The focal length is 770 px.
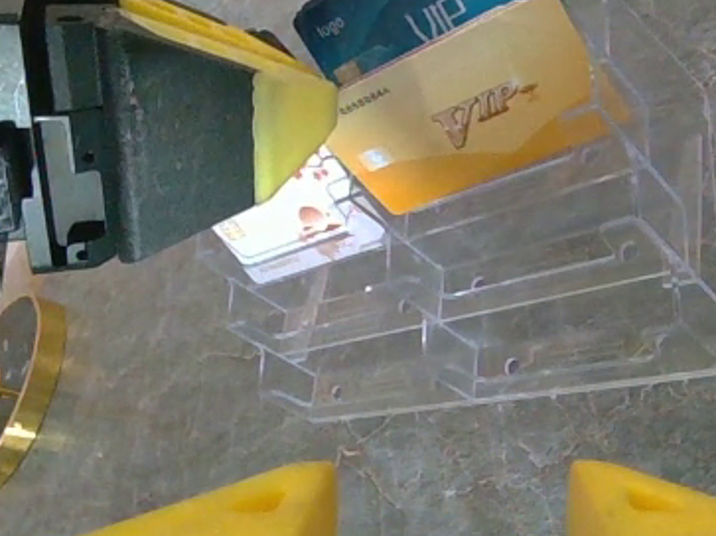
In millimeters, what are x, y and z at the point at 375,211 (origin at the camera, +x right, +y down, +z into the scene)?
(7, -21, 282)

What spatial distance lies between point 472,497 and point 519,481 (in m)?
0.02

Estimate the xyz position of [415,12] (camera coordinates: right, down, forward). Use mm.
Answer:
(18, -80, 235)

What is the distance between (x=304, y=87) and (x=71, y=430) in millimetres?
423

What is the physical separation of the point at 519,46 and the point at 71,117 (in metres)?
0.12

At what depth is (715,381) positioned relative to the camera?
0.23 m

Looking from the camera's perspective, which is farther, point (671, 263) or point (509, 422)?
point (509, 422)

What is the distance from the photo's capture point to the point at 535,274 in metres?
0.29

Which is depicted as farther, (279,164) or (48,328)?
(48,328)

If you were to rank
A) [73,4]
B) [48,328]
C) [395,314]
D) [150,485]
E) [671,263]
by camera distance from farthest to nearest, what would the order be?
[48,328] > [150,485] > [395,314] > [671,263] > [73,4]

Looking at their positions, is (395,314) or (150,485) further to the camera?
(150,485)

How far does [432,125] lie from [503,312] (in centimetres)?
8.9

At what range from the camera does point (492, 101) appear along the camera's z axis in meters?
0.23

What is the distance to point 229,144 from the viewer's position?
0.19 meters

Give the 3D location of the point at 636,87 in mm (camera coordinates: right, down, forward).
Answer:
(107, -69, 283)

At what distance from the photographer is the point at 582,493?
8.3 cm

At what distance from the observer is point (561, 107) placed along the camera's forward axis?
0.22 m

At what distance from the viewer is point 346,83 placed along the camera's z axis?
26.4cm

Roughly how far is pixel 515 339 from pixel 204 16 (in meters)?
0.16

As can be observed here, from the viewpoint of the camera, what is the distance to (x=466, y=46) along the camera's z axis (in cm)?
21.7

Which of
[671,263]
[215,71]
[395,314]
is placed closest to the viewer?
[215,71]

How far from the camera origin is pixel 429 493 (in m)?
0.30

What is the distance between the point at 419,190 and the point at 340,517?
0.15 metres
